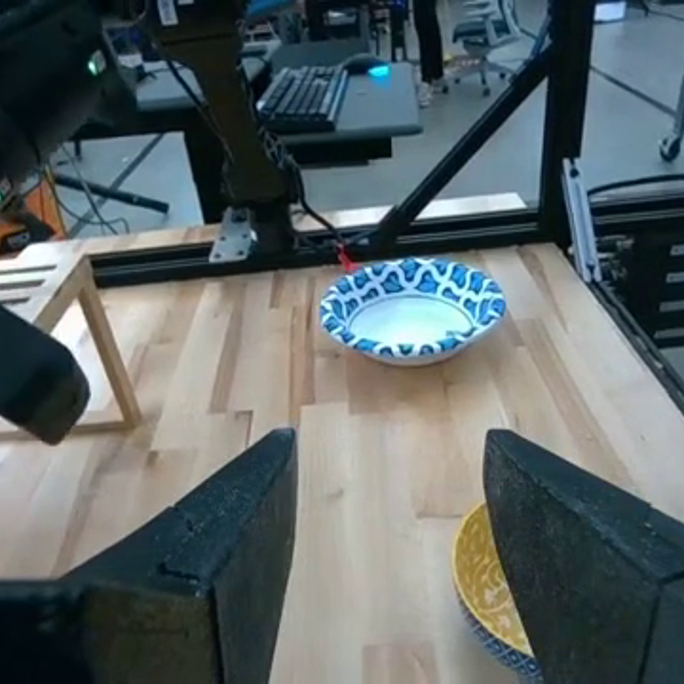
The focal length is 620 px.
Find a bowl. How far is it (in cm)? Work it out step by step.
Location: (409, 310)
Endpoints: (320, 312), (504, 312)
Span in the image = 504 - 320 = 184 px
Real span ~ 18.0 cm
Depth = focal length * real span / span in the image = 620 * 18.0 / 184 = 60.7 cm
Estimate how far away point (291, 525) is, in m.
0.097
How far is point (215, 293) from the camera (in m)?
0.769
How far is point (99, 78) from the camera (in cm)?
23.6
